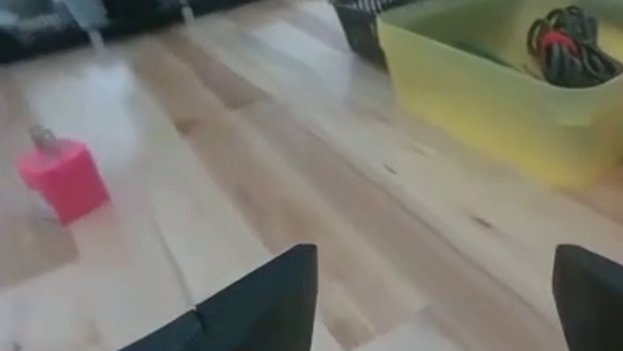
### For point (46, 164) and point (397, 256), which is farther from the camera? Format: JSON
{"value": "point (46, 164)"}

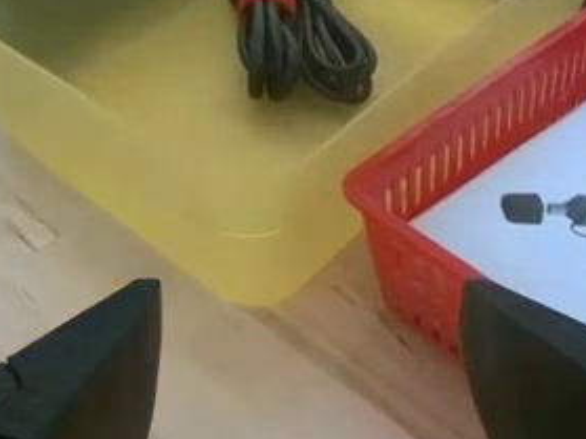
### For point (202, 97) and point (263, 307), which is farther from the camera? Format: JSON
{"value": "point (202, 97)"}

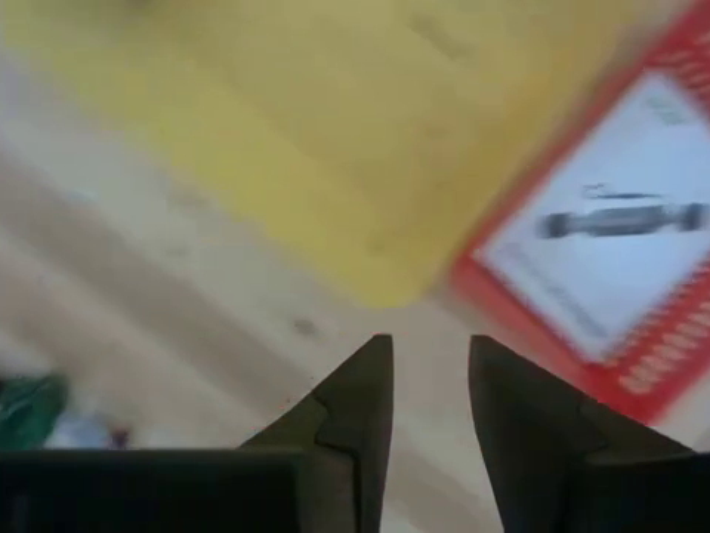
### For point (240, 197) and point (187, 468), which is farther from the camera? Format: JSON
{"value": "point (240, 197)"}

